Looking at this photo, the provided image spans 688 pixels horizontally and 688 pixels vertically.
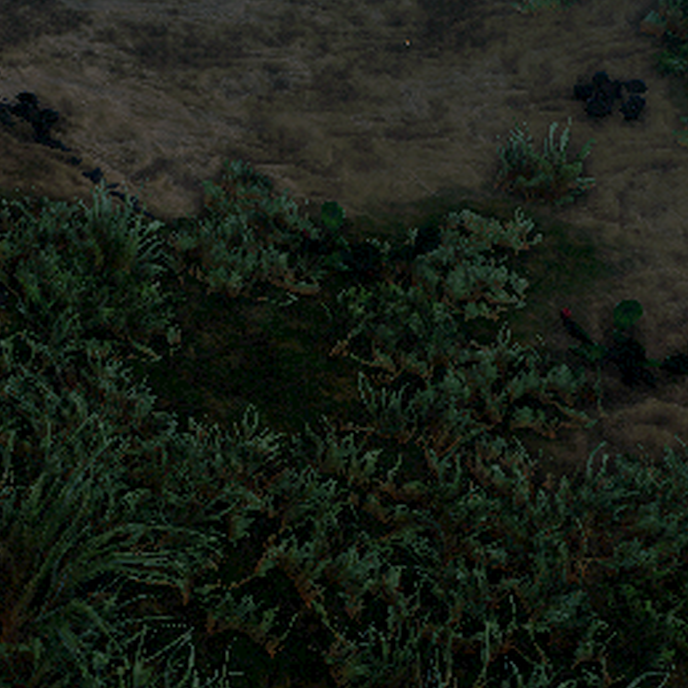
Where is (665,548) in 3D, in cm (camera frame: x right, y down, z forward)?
(125, 80, 317)

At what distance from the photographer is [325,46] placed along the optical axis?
320 inches

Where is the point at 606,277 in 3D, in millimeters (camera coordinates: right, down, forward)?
(1591, -361, 5217)

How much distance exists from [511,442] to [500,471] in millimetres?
452

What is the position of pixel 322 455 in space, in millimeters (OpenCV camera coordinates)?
(-76, 432, 3154)

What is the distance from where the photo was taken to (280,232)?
467 centimetres

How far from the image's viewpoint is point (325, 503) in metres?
2.79

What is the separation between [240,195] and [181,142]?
849 millimetres

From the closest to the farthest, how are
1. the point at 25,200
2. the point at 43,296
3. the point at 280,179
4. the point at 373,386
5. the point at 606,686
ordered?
1. the point at 606,686
2. the point at 43,296
3. the point at 373,386
4. the point at 25,200
5. the point at 280,179

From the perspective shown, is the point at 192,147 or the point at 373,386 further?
the point at 192,147

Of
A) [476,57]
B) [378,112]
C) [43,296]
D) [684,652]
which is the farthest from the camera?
[476,57]

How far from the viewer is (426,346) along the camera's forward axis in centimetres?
400

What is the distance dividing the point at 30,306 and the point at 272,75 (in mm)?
4487

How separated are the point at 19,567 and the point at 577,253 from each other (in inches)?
165

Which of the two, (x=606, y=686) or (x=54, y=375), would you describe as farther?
(x=54, y=375)

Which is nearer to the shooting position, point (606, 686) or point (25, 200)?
point (606, 686)

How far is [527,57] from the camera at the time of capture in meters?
8.16

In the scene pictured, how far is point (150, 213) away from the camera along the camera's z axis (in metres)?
4.48

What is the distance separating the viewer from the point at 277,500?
2.87m

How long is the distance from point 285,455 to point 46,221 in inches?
54.7

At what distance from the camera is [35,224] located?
3600 millimetres

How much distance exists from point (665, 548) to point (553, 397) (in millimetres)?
1060

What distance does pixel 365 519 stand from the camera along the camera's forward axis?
9.54 ft
